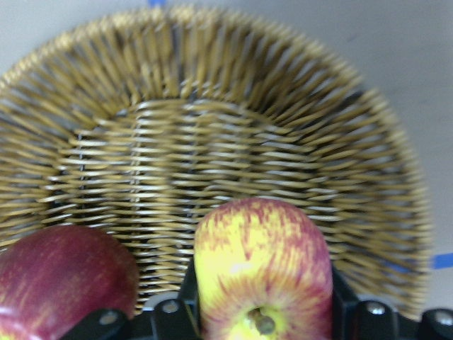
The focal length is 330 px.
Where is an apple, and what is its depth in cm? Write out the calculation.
Location: (260, 263)
Opposite edges: (195, 268), (330, 268)
Size in the image = 330 - 195 = 135 px
True size ≈ 5.1 cm
Depth = focal length · true size / size in the image = 330 · 5.1 / 135 = 12.5 cm
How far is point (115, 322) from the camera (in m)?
0.101
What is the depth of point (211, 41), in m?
0.165
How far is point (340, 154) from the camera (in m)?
0.186
